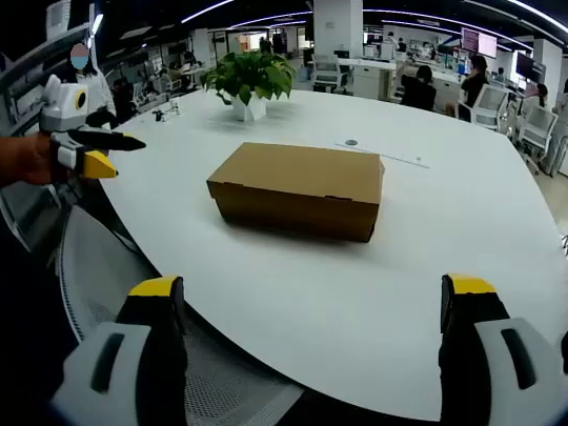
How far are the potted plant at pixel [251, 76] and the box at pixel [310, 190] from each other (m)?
around 0.611 m
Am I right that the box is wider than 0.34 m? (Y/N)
N
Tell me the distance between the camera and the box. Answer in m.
around 0.339 m
